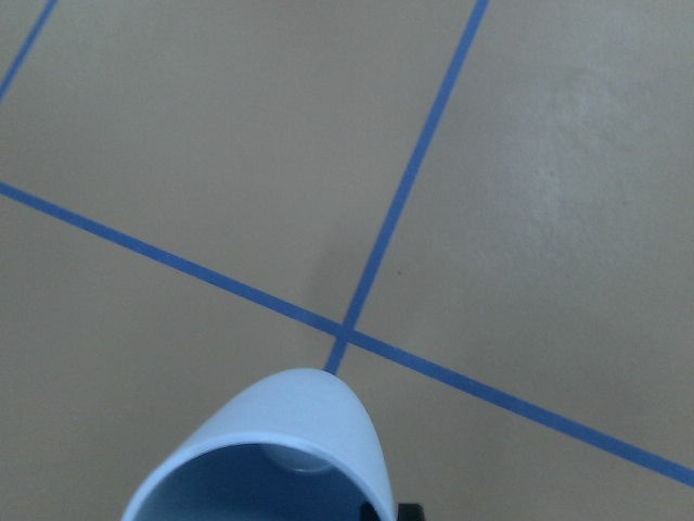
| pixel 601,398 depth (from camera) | 33.8 cm |
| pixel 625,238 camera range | 36.3 cm |
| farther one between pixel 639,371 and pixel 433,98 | Pixel 433,98 |
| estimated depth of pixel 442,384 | 35.5 cm |
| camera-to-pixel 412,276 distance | 37.9 cm |
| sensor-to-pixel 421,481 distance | 34.1 cm |
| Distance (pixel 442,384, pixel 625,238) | 17.0 cm |
